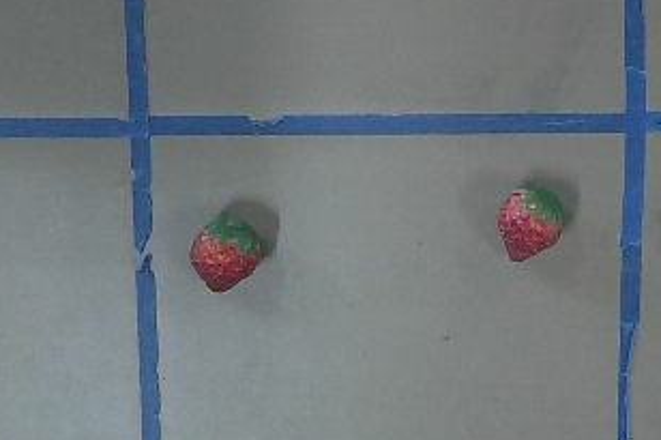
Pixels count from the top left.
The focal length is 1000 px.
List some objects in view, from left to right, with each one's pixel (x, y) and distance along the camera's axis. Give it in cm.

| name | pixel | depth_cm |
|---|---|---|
| red strawberry | [224, 252] | 46.8 |
| red strawberry | [531, 222] | 46.7 |

